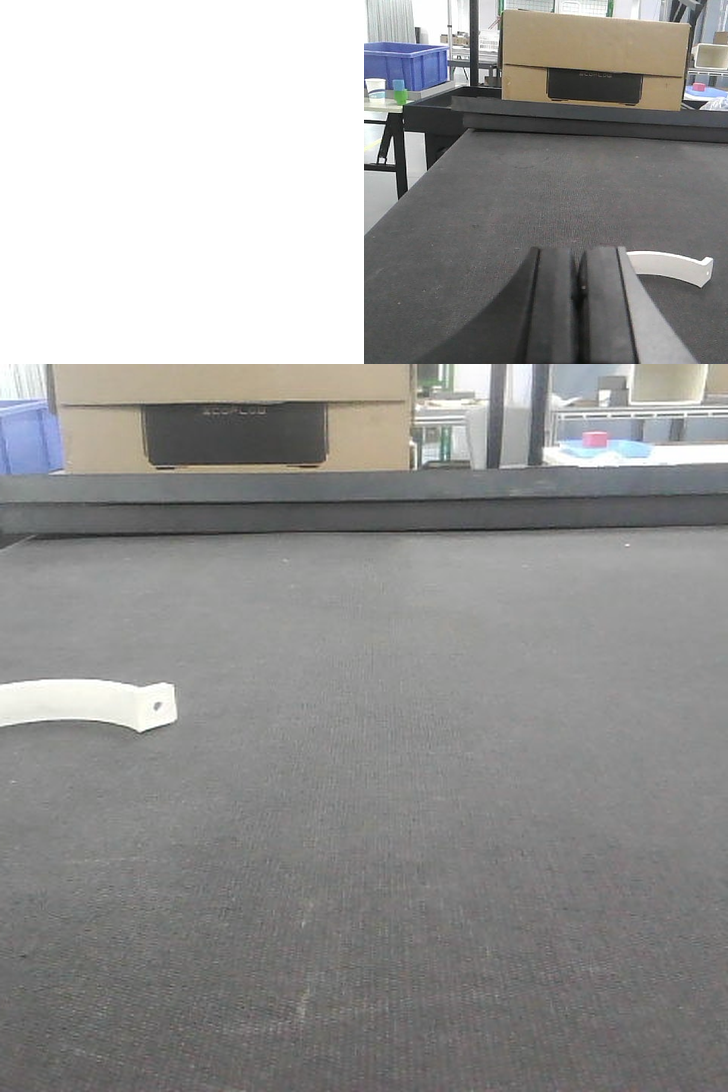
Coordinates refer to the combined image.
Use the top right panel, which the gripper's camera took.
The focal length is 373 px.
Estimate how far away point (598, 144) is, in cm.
87.4
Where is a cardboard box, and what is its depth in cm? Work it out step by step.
Position in the image: (595, 60)
Endpoints: (503, 54), (685, 67)
Apparent size = √((685 − 503)² + (67 − 54)²) = 182 px
Actual size ≈ 45.2 cm
Distance from the camera = focal length × actual size ÷ apparent size = 373 × 45.2 ÷ 182 = 92.6 cm
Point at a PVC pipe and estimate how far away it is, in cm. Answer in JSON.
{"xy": [671, 265], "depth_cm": 38.9}
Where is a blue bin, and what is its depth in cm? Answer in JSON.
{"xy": [392, 63], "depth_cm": 135.8}
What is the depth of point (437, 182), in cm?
60.7
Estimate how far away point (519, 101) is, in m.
0.898
